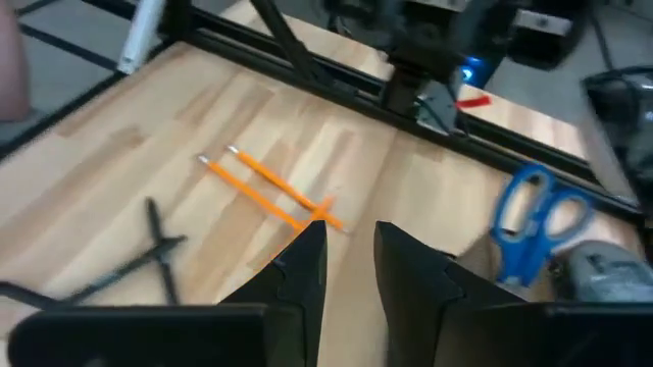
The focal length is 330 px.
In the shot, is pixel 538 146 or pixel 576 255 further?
pixel 538 146

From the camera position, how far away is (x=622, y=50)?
2814 millimetres

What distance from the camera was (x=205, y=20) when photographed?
0.536 metres

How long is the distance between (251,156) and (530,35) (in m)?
0.304

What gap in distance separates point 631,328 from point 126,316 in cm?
5.3

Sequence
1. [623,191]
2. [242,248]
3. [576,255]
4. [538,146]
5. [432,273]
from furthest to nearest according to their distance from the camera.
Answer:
[538,146] > [576,255] > [242,248] > [623,191] > [432,273]

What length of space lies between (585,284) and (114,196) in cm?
50.5

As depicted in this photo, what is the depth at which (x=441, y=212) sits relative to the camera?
407mm

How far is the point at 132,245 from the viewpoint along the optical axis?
31.8cm

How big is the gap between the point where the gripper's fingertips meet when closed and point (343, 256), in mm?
248

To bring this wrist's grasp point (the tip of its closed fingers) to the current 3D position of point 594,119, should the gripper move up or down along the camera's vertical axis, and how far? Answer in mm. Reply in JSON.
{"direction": "up", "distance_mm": 65}

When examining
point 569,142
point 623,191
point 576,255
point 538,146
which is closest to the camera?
point 623,191

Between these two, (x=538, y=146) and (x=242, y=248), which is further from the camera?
(x=538, y=146)

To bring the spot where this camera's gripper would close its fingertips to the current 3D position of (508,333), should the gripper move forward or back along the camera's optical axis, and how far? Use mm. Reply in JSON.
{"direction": "back", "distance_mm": 65}

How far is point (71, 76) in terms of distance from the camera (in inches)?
17.59

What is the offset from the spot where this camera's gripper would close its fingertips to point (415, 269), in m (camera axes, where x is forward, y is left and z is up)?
(-0.036, -0.010, -0.001)

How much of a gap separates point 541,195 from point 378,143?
22.9 cm

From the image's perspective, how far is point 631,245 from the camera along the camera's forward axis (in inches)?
16.65

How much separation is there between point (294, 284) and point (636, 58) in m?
3.906

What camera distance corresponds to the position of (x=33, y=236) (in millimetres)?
307

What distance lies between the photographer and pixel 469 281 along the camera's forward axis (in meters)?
0.067

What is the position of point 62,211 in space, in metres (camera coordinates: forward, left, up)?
(0.326, 0.260, -0.031)

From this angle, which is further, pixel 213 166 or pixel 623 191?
pixel 213 166

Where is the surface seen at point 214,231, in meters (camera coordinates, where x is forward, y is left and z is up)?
(0.342, 0.113, -0.053)

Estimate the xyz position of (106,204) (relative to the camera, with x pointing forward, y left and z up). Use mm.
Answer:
(338, 224, -24)

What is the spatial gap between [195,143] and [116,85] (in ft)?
0.498

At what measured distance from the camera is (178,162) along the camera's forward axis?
0.385 meters
